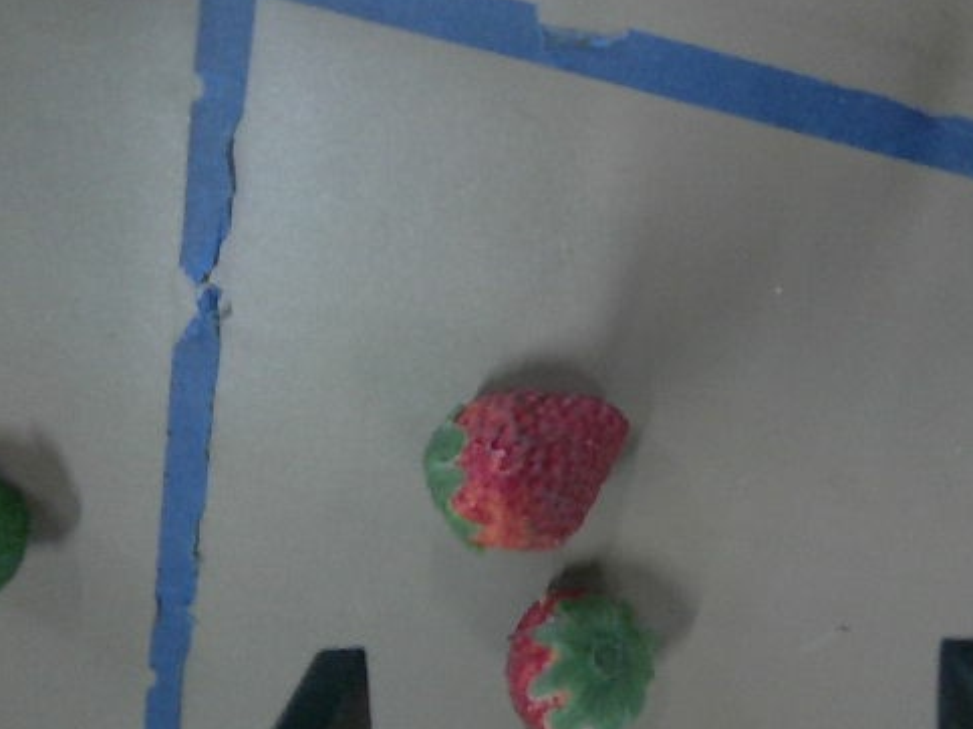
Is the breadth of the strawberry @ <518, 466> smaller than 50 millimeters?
yes
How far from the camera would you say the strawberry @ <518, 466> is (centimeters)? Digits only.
16.8
